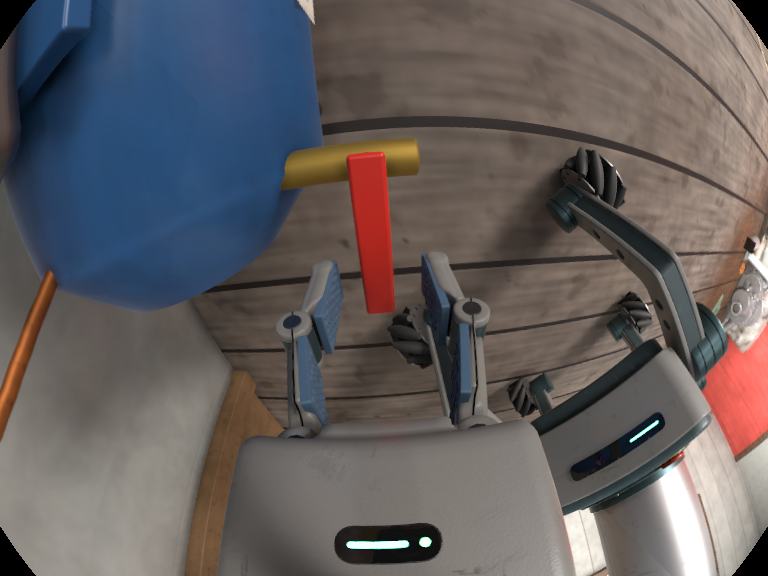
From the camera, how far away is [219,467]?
400 millimetres

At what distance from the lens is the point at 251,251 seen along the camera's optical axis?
15.2 cm

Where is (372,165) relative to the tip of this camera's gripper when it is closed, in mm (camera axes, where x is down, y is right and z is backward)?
(-50, -3, 34)

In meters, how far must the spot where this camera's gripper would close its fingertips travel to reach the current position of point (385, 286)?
0.003

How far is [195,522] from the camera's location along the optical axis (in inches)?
11.36

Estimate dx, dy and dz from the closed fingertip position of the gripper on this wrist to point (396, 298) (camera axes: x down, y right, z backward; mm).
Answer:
(18, 24, -354)

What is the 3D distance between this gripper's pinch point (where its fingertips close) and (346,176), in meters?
0.059

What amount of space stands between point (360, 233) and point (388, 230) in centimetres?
1.3

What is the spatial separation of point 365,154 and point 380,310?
3.20 inches

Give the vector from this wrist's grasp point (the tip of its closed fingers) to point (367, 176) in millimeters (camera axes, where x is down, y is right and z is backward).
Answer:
(-47, -5, 32)

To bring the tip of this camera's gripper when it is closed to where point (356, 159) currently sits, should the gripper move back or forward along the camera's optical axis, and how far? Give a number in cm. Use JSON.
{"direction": "back", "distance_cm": 3.6}

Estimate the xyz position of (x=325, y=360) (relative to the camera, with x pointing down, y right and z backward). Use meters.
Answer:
(0.163, -0.131, -0.588)

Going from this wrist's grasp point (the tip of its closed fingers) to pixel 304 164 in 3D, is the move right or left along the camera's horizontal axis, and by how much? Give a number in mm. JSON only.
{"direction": "left", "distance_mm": 37}

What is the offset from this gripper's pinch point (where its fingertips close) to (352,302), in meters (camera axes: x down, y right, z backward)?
(0.025, -0.056, -0.355)

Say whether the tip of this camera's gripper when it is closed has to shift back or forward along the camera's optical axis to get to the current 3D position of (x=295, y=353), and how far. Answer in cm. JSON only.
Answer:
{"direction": "back", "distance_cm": 4.6}

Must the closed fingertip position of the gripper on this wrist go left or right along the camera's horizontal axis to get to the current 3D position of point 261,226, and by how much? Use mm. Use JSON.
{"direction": "left", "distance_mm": 68}

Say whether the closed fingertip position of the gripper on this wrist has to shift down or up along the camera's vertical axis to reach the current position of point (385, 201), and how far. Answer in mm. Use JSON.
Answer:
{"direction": "up", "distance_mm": 38}

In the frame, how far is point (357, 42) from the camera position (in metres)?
0.244

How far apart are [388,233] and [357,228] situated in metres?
0.014

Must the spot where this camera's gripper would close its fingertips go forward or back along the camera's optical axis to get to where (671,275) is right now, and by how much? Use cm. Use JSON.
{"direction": "forward", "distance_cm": 2.7}
